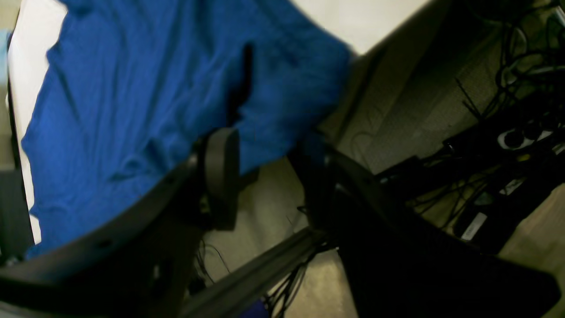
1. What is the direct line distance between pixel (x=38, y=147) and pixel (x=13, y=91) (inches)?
About 11.9 in.
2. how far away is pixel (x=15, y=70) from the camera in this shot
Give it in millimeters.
About 584 mm.
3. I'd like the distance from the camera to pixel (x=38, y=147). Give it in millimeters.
About 451 mm.
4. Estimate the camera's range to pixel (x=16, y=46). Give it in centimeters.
About 57.9 cm.
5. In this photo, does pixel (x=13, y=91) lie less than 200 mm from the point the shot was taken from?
No.
